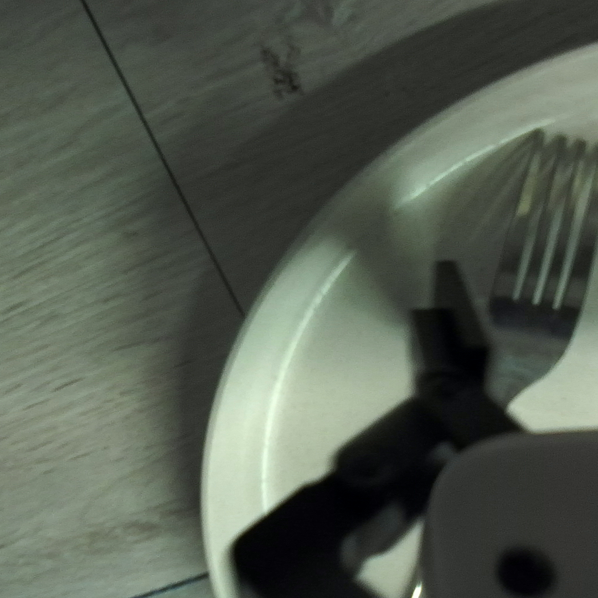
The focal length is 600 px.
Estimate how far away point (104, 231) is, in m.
0.169
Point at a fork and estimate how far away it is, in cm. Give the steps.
Pixel: (552, 235)
Edges: (499, 261), (588, 283)
Size in the image = sqrt((588 - 499)^2 + (283 - 261)^2) = 92 px
Physical size ≈ 2.3 cm
Distance from the camera = focal length * physical size / size in the image = 600 * 2.3 / 92 = 15.0 cm
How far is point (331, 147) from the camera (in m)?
0.158
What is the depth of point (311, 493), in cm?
10.3
